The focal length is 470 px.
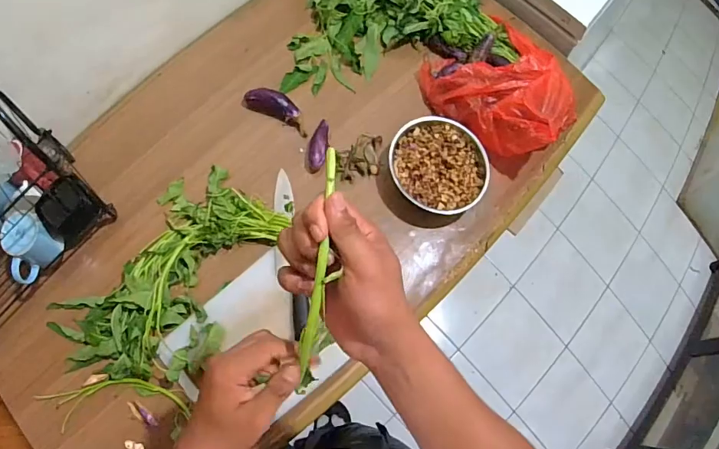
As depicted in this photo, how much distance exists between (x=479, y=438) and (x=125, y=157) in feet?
2.633

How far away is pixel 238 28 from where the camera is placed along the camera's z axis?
947 mm

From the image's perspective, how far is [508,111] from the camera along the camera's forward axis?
2.716 ft

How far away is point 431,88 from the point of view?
0.904 metres

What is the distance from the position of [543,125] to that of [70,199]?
834 mm

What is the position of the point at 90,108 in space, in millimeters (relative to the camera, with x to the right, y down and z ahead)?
(-530, -249, 822)

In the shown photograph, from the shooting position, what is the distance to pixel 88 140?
33.66 inches

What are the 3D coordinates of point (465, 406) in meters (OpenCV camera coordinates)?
(0.098, 0.152, 0.381)

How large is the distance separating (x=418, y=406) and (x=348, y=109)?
64.7 cm

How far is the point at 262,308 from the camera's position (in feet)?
2.473

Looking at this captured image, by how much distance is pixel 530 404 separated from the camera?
1465 millimetres

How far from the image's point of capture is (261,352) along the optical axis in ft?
1.228

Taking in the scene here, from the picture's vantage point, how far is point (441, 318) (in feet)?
5.039

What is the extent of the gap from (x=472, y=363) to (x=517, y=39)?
3.341 ft

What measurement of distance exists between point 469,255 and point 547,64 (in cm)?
39.1

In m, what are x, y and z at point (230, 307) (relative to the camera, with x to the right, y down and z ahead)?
(-0.212, 0.139, 0.752)

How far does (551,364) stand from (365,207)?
1.067m

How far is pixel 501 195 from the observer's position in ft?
2.795
